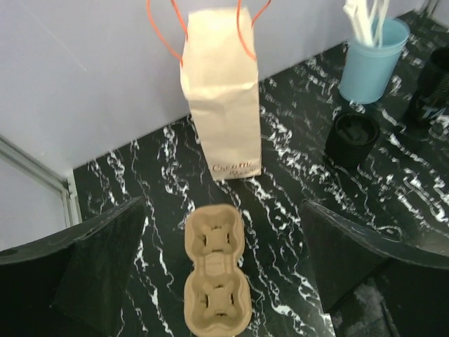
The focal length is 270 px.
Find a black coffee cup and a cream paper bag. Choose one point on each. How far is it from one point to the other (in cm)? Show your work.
Black coffee cup: at (354, 133), depth ≈ 55.3 cm
Cream paper bag: at (219, 62), depth ≈ 42.6 cm
Difference across the image ≈ 28.7 cm
Depth difference = 55.3 − 42.6 = 12.7 cm
Distance = √(difference across the image² + depth difference²) = √(28.7² + 12.7²) = 31.4 cm
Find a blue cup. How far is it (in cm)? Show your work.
Pixel: (370, 66)
Opposite edges: (348, 48), (394, 69)
Apparent size = √((394 − 348)² + (69 − 48)²) = 51 px
Physical size ≈ 10.9 cm
Depth = focal length × physical size / apparent size = 270 × 10.9 / 51 = 57.7 cm
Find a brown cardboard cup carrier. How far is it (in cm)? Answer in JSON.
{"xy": [217, 296], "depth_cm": 47.2}
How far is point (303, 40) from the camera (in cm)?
73.5
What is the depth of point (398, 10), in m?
0.809
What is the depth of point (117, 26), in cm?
50.7
